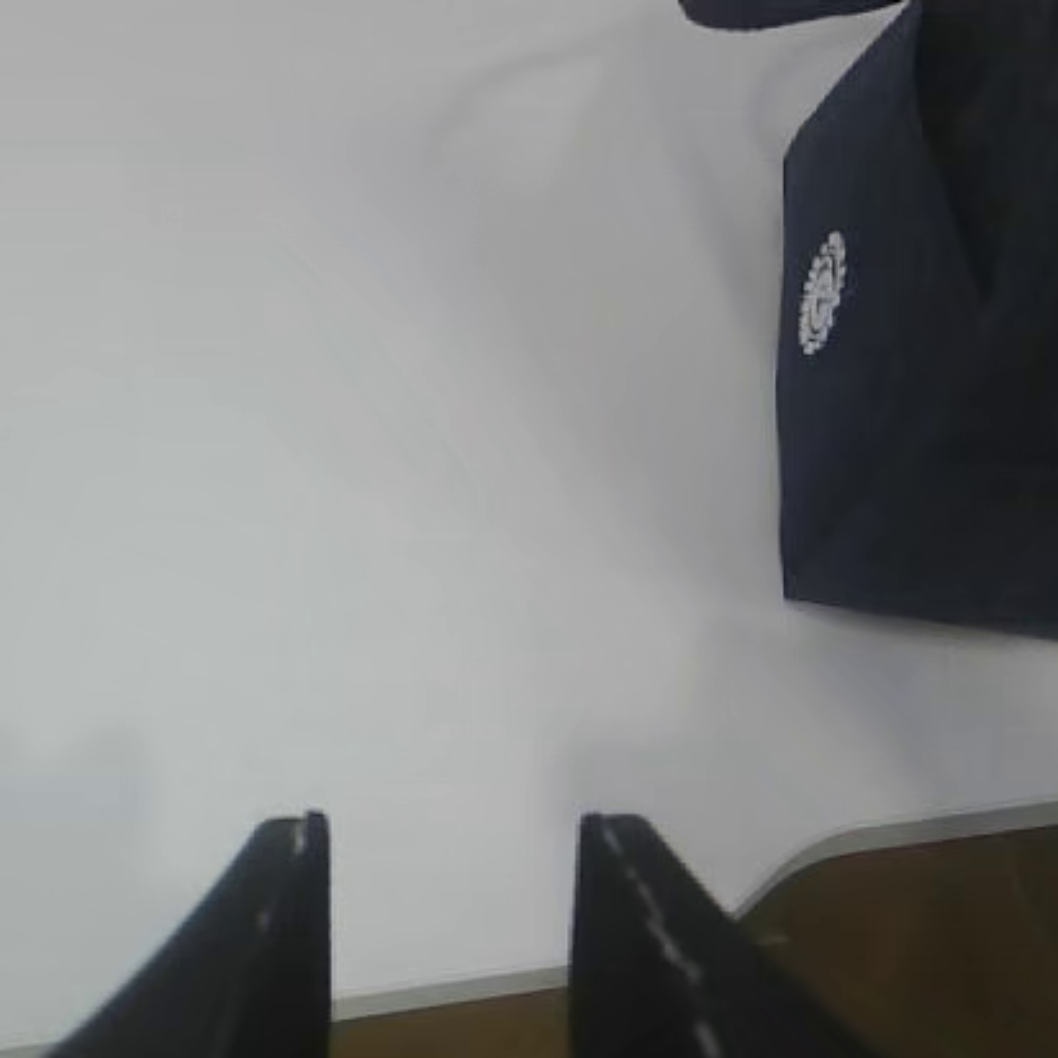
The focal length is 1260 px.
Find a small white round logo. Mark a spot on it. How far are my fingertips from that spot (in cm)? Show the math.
Where the fingertips would meet: at (453, 907), depth ≈ 12.0 cm
Small white round logo: at (825, 288), depth ≈ 37.5 cm
Forward = object depth − fingertip depth = 37.5 − 12.0 = 25.5 cm
Right of the fingertips ≈ 11.5 cm
Down from the fingertips ≈ -11.6 cm
Distance = √(forward² + right² + down²) = √(25.5² + 11.5² + (-11.6)²) = 30.3 cm
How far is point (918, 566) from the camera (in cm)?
35.2
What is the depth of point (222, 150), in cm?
53.6
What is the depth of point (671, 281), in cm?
48.0
